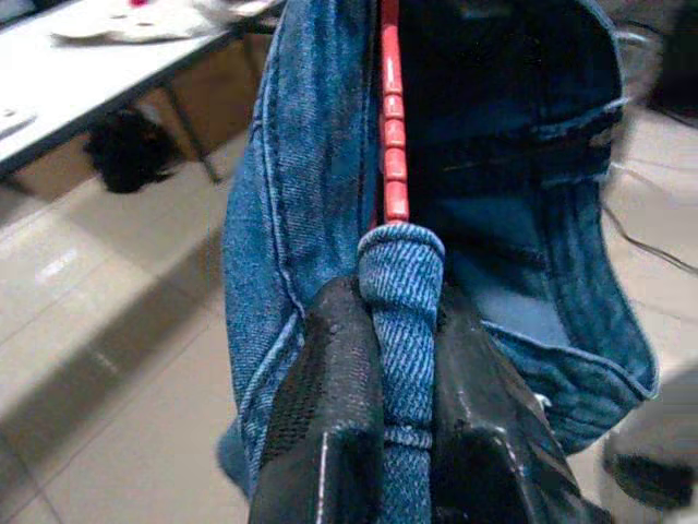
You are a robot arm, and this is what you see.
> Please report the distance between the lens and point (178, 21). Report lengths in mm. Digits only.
722
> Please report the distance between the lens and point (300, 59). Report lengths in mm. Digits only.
112
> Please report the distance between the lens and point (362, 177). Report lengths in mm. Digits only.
118
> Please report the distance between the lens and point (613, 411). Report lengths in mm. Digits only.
165
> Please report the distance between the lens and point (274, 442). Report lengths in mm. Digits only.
60
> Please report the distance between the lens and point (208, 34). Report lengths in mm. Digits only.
723
